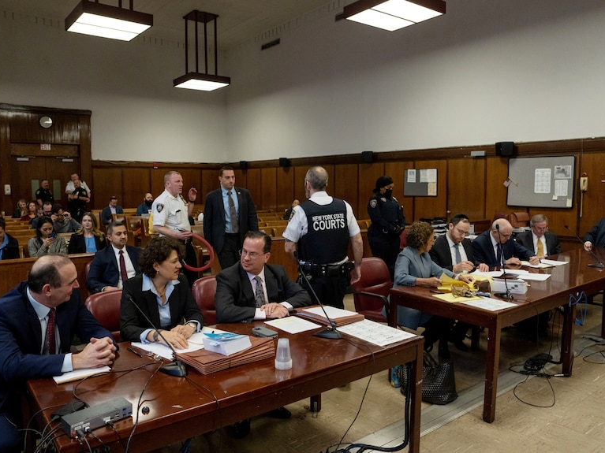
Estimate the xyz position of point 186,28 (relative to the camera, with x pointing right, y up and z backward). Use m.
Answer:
(-2.62, 4.47, -11.16)

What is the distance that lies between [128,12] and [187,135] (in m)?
7.38

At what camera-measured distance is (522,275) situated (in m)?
4.01

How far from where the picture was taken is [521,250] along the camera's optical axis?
492 cm

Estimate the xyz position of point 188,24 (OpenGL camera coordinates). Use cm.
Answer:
(-280, 494, -1211)

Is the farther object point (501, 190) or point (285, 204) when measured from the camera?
point (285, 204)

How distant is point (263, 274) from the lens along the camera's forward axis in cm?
307

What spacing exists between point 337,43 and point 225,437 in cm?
941

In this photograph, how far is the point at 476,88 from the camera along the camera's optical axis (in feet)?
27.1

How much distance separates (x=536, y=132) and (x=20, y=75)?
10.9m

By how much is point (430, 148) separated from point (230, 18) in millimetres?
5685

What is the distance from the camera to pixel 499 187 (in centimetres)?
808

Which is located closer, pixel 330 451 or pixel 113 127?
pixel 330 451

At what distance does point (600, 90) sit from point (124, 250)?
6.51 metres

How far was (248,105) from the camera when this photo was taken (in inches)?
528

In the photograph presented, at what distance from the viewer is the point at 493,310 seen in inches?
118

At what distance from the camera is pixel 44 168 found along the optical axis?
39.0ft

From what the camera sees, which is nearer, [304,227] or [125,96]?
[304,227]

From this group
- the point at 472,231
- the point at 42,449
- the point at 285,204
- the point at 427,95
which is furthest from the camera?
the point at 285,204

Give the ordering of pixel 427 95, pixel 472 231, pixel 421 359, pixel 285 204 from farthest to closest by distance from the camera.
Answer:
pixel 285 204, pixel 427 95, pixel 472 231, pixel 421 359

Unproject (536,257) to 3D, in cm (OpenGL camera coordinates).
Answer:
(224, -29, -471)

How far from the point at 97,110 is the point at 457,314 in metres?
11.7

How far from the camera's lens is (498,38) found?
7906 mm
